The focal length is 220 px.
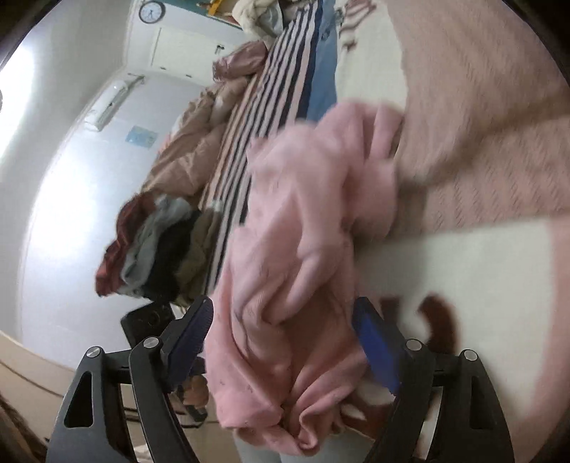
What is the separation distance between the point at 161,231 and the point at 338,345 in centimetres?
47.4

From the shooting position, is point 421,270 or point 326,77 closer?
point 421,270

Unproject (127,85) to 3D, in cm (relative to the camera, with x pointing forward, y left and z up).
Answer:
(206.8, 234.9, 239.3)

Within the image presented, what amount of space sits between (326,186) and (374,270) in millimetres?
61

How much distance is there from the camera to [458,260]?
3.13 inches

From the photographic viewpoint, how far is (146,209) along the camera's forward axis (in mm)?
439

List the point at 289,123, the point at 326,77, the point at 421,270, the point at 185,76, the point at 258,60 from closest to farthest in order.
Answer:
the point at 421,270
the point at 326,77
the point at 289,123
the point at 258,60
the point at 185,76

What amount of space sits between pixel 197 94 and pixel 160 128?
0.93m

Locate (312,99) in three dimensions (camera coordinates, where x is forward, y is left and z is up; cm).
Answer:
(27.2, -4.7, 20.8)

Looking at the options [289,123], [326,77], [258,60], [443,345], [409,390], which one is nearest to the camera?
[409,390]

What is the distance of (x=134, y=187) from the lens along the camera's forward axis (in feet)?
7.18

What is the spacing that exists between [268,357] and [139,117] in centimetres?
345.0

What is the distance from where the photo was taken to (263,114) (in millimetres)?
490

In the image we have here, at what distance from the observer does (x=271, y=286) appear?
105mm

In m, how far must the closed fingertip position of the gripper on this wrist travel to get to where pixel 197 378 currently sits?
0.22

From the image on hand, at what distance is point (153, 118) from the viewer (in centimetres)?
236.6

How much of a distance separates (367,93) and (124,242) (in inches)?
19.76

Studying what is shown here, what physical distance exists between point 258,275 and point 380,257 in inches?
2.94

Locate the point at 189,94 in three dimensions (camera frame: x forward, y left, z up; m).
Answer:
(2.693, 1.461, 2.342)

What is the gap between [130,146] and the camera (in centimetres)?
218.2

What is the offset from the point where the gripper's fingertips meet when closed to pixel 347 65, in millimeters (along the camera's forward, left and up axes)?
(82, -88, 271)

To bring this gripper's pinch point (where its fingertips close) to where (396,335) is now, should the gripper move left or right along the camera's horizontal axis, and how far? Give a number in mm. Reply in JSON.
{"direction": "right", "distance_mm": 44}

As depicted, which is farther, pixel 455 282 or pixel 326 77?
pixel 326 77

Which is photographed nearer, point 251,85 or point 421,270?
point 421,270

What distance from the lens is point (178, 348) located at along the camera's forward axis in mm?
69

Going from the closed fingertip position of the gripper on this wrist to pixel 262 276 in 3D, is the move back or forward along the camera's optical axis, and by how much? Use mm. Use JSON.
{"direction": "back", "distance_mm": 24}

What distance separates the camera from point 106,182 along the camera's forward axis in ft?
6.52
